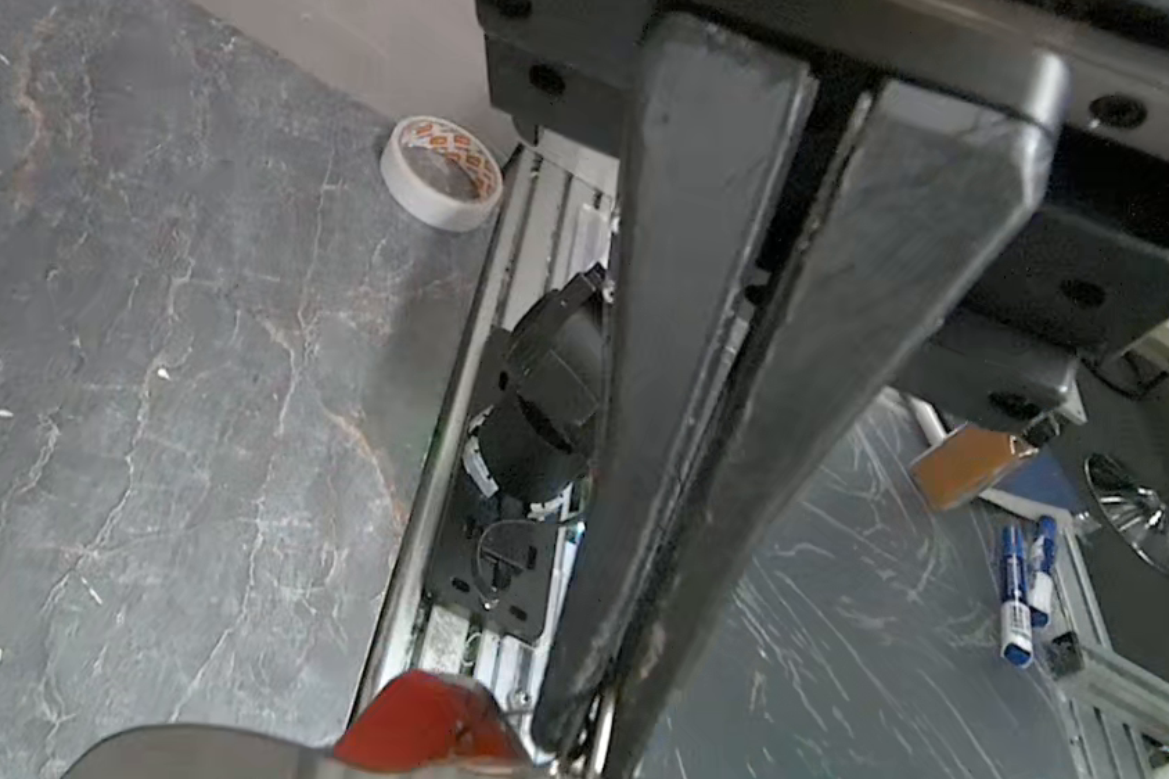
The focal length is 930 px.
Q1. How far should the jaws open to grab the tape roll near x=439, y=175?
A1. Approx. 3.7 in

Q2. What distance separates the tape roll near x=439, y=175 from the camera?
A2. Approx. 27.4 in

